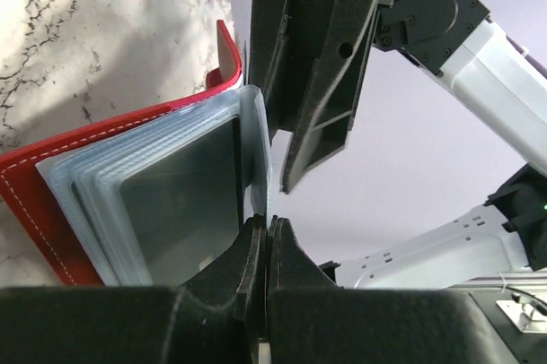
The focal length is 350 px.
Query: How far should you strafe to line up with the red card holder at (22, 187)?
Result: 78mm to the left
